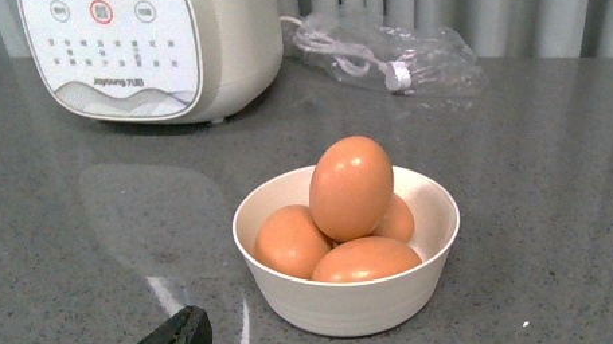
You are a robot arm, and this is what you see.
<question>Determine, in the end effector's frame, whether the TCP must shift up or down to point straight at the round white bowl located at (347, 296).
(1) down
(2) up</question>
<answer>1</answer>
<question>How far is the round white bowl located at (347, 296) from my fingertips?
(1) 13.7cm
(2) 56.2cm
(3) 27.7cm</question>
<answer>1</answer>
